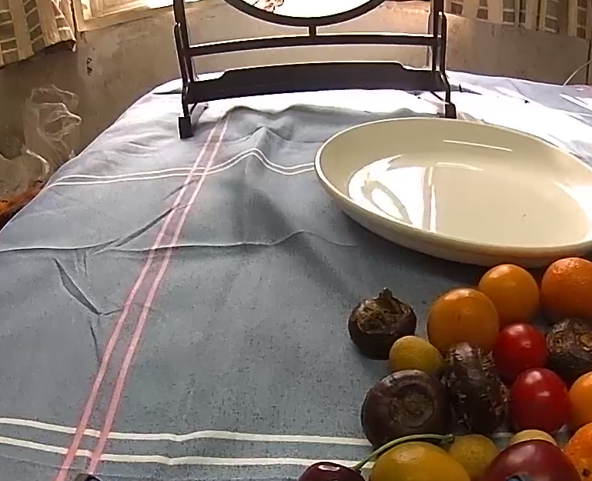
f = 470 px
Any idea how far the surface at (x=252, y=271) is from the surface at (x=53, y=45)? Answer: 1110 millimeters
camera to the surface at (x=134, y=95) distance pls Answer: 1338 millimeters
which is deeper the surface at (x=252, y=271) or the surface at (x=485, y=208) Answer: The surface at (x=485, y=208)
